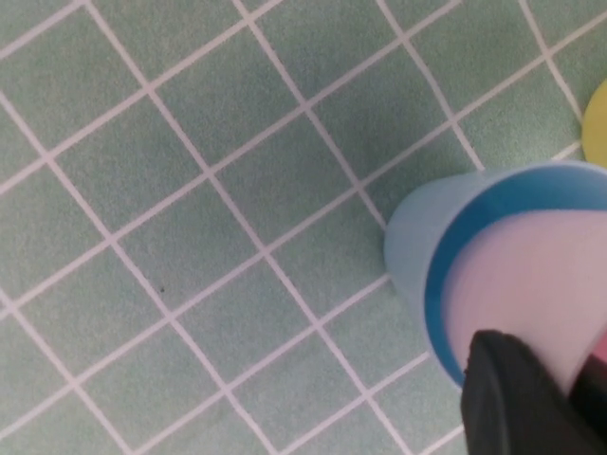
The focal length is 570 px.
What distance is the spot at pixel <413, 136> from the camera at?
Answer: Approximately 23.9 cm.
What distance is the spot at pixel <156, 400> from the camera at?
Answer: Approximately 23.9 cm.
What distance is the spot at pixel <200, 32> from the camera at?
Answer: Approximately 22.8 cm.
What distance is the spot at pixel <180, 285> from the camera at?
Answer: Approximately 23.5 cm.
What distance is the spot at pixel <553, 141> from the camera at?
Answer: Approximately 24.2 cm.
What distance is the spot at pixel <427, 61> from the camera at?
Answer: Approximately 23.7 cm.
